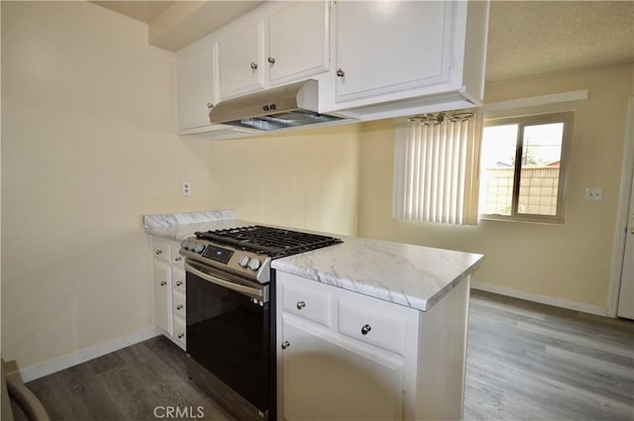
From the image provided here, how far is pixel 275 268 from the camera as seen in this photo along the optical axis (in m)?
1.41

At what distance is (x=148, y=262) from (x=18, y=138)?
1.13m

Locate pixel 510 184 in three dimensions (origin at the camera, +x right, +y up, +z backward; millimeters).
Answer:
(2234, 297, -3557)

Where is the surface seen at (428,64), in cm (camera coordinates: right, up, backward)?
(45, 58, -123)

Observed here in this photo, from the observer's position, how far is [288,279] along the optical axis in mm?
1391

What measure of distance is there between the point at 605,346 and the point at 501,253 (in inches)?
50.7

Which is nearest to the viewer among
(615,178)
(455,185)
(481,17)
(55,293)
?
(481,17)

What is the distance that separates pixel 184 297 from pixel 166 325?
43cm

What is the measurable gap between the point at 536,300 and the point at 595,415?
1902 mm

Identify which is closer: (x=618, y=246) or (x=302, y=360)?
(x=302, y=360)

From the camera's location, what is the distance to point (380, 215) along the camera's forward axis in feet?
15.1

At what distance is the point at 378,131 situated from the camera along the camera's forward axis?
178 inches

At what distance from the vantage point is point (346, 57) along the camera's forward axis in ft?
4.86

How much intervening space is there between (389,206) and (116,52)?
3556mm

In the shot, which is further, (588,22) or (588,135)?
(588,135)

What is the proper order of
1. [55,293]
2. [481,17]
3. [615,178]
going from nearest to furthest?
[481,17]
[55,293]
[615,178]

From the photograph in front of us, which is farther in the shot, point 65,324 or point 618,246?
point 618,246

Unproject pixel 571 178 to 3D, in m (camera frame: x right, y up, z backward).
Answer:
(2.62, 0.33, -3.18)

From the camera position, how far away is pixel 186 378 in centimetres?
201

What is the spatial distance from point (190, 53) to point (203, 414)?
2.42 m

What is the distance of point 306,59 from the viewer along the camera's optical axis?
1631 millimetres

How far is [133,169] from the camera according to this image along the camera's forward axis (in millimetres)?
2309

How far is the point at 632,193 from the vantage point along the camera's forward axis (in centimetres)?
291
